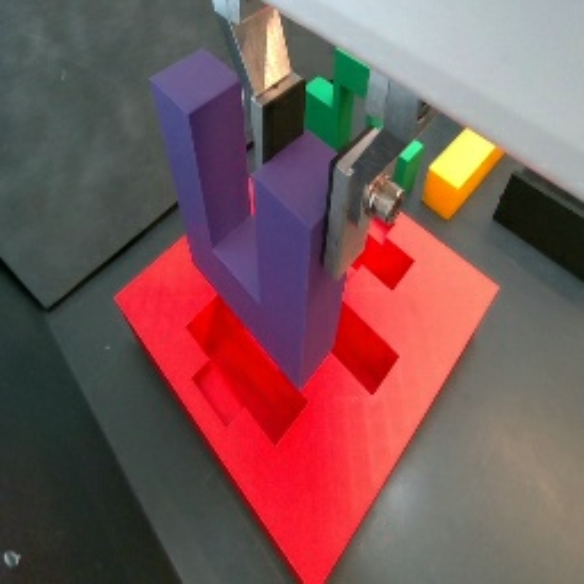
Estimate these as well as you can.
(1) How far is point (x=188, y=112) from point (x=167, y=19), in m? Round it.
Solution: about 0.33m
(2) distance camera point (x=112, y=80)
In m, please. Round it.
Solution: about 0.38m
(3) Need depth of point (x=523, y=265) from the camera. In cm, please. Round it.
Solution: about 37cm
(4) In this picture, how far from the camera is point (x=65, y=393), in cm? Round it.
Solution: about 30cm
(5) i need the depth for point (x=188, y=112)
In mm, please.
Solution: about 153mm
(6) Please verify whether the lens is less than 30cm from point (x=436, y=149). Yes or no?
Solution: no
